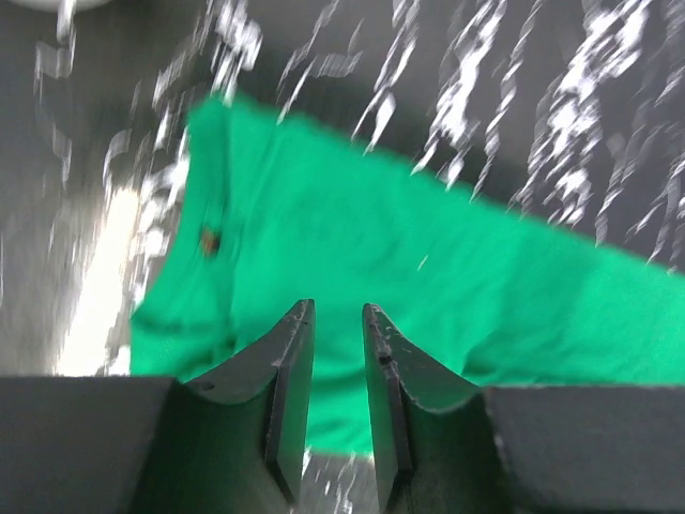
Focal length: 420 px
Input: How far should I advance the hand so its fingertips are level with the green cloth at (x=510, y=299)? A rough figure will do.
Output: 5 inches.
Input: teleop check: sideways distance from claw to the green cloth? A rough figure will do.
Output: 5 inches to the right.
